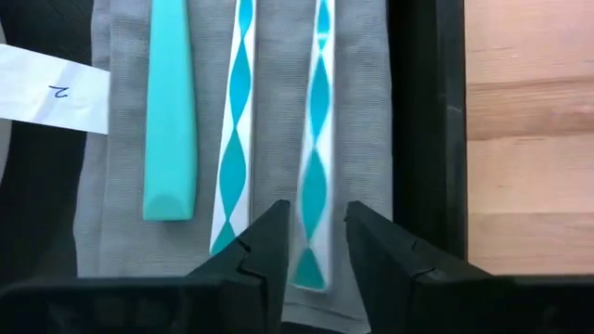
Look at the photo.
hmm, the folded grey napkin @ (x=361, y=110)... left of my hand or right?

right

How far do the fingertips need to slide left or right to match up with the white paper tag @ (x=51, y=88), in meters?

0.105 m left

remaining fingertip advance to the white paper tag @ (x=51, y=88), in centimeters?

approximately 2.3 cm

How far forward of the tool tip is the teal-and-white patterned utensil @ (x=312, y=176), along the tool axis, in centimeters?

approximately 1.1 cm

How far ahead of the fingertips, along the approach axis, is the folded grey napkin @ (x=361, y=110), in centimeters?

approximately 2.5 cm

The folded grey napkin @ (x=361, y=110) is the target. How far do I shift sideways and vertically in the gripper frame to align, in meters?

0.016 m right; 0.034 m up

